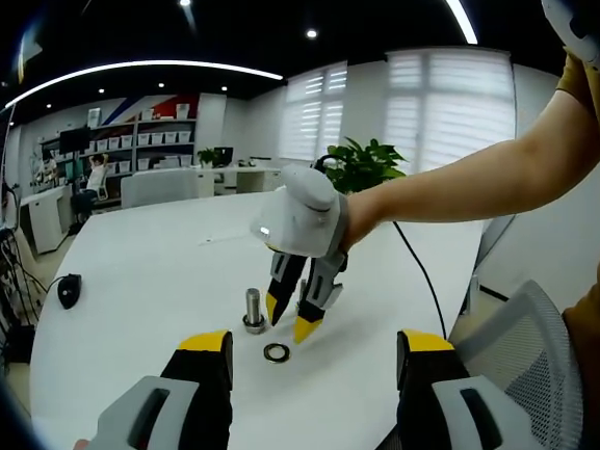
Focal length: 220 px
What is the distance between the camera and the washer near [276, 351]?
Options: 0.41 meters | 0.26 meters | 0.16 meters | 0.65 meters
0.26 meters
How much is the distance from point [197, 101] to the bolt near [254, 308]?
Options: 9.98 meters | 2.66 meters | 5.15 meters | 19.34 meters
5.15 meters
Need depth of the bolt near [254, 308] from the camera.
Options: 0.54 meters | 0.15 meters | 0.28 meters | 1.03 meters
0.28 meters
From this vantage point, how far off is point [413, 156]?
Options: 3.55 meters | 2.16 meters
2.16 meters
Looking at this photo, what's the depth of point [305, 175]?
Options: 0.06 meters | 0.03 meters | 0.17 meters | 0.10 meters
0.17 meters
